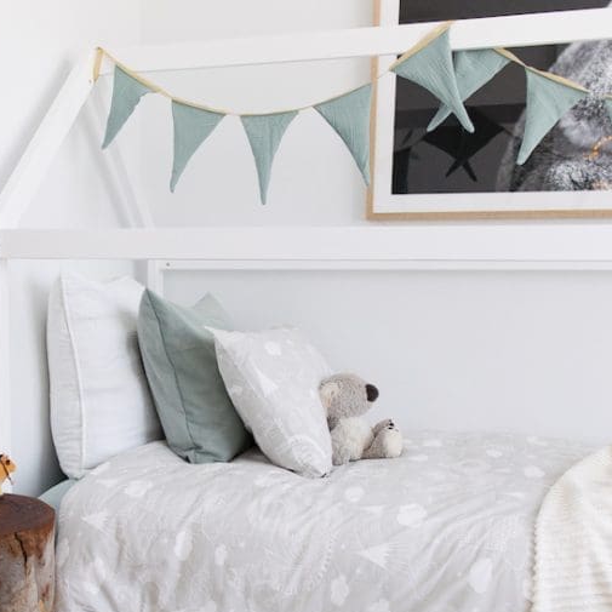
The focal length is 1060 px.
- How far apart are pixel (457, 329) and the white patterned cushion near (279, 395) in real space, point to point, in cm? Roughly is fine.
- ~78 centimetres
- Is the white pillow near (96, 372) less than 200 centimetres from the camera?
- no
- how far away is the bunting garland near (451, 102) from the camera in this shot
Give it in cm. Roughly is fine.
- ~212 centimetres
